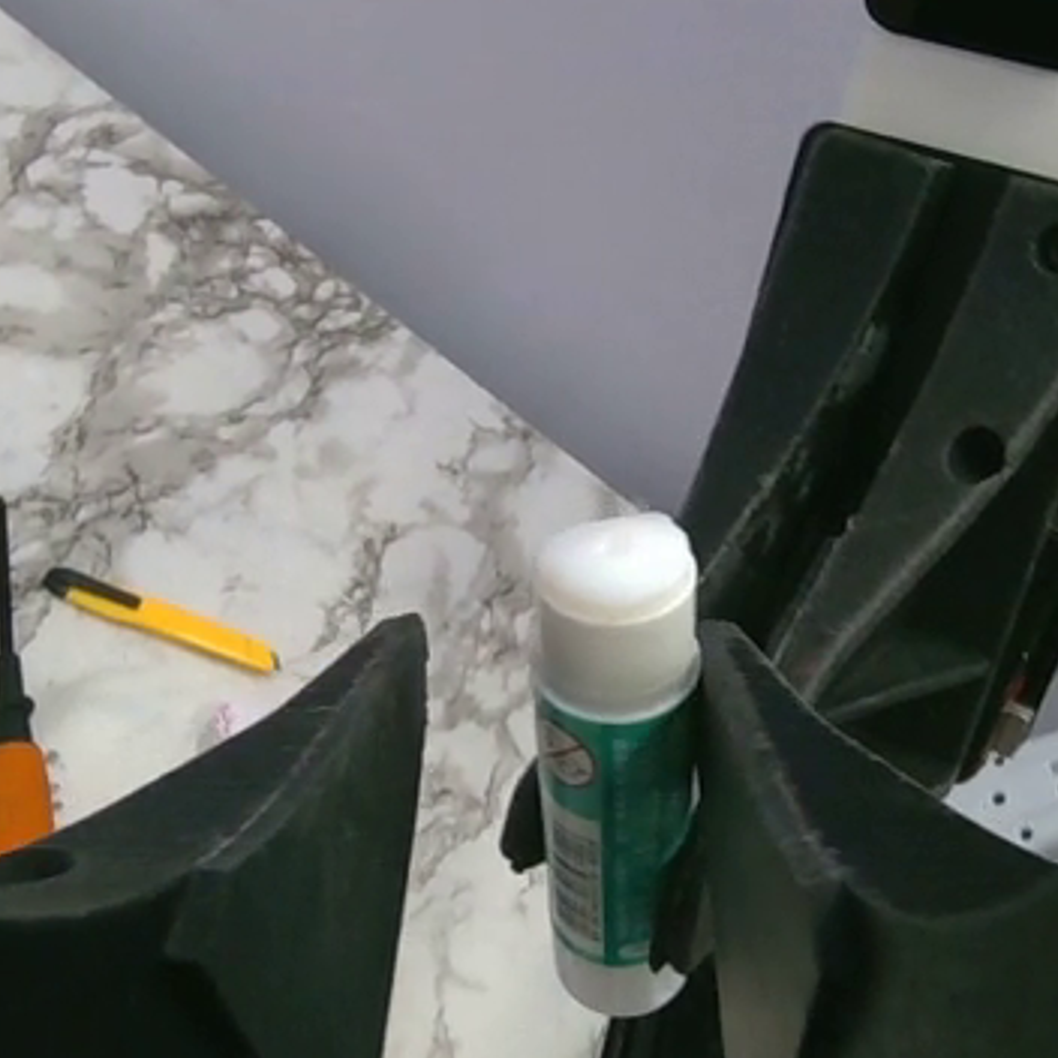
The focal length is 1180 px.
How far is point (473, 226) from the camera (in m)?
0.741
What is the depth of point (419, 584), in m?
0.636
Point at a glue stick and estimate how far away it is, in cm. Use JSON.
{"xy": [617, 656], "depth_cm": 12.5}
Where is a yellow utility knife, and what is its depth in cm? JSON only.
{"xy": [82, 590], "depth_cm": 50.1}
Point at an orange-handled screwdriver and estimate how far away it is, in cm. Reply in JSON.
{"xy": [10, 791], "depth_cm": 42.0}
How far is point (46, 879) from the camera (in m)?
0.070
